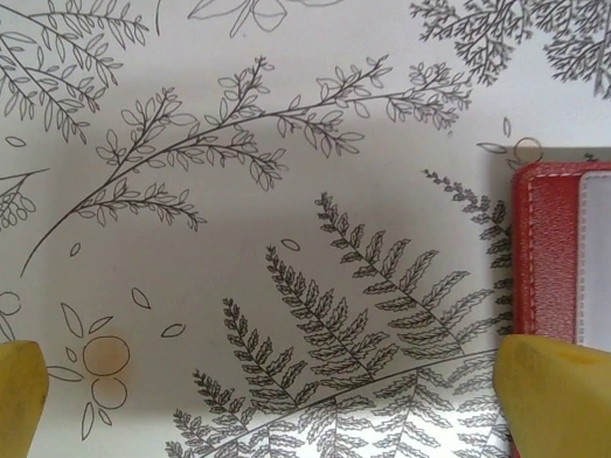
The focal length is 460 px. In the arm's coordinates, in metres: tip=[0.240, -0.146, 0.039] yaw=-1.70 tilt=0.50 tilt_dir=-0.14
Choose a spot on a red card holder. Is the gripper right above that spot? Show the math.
Red card holder: at (544, 186)
Going straight down, the gripper lands at: (269, 326)
Error right in the picture ≈ 0.069 m
Error up in the picture ≈ 0.036 m
Picture right, in the arm's axes = (cos(yaw), sin(yaw)) = (cos(-1.70), sin(-1.70)) = (-0.129, -0.992)
Picture up, in the arm's axes = (-sin(yaw), cos(yaw)) = (0.992, -0.129)
Move = error right · picture right + error up · picture up = 0.069 · (-0.129, -0.992) + 0.036 · (0.992, -0.129) = (0.027, -0.073) m
Goal = tip + move = (0.240, -0.146) + (0.027, -0.073) = (0.267, -0.219) m
Distance to move = √(0.027² + (-0.073)²) = 0.078 m
Lined up (within 0.02 m)? 0.078 ≥ 0.02, so no
